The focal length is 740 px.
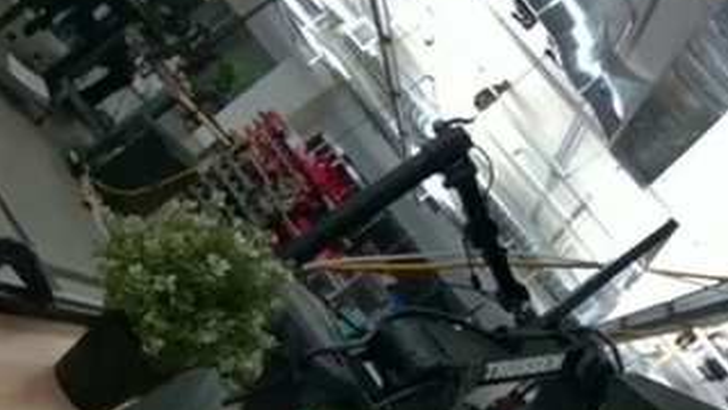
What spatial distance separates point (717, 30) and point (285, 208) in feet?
7.621

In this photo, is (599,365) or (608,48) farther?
(608,48)

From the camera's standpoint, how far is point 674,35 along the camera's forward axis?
3790 mm

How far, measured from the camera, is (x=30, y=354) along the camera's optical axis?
67.5cm

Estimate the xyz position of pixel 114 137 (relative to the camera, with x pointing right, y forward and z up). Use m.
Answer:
(-1.492, 4.426, 0.395)

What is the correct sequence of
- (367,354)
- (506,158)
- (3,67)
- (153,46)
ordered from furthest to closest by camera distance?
(506,158) → (153,46) → (3,67) → (367,354)

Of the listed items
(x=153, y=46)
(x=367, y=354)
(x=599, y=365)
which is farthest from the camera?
(x=153, y=46)

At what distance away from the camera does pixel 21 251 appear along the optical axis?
73.5 cm

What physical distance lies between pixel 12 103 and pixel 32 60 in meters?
0.453

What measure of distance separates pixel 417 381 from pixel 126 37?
176.67 inches

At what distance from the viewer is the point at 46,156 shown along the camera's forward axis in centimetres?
416.5

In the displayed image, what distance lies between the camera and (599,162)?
4926 millimetres

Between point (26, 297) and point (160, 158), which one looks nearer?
point (26, 297)

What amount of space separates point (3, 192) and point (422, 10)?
298.3cm

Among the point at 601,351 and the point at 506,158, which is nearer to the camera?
the point at 601,351

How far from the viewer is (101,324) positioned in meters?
0.677

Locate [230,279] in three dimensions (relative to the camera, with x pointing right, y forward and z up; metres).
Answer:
(-0.115, 0.628, -0.064)

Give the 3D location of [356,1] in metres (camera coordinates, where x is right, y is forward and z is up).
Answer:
(-0.060, 5.189, 1.380)

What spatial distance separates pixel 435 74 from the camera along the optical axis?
519.2 cm

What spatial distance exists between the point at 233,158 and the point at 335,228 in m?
3.203

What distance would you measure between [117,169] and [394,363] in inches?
162.74

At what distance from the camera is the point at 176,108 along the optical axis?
457.8 cm

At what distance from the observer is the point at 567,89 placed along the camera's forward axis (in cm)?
466.8
